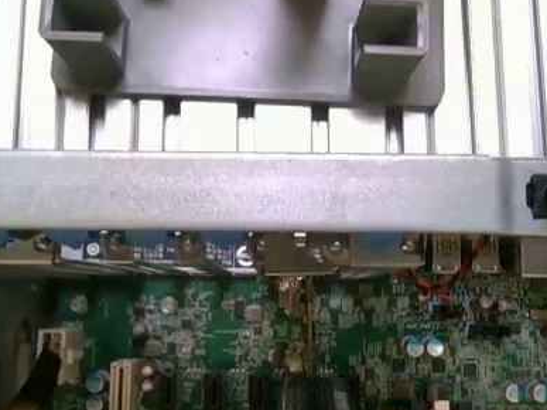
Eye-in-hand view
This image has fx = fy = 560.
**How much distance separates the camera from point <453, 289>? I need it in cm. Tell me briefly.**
Close to 26.0 cm.

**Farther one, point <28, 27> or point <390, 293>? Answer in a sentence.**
It would be point <28, 27>.

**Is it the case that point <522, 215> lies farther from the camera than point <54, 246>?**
no

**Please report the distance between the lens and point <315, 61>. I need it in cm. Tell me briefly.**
About 29.4 cm.

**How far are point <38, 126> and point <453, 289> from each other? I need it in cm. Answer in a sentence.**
The distance is about 22.3 cm.

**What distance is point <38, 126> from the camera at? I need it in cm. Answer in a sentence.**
I'd say 28.9 cm.

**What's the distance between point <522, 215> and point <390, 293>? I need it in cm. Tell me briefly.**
About 15.1 cm, straight-line.

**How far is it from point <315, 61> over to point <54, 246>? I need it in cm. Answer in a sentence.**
My estimate is 18.4 cm.

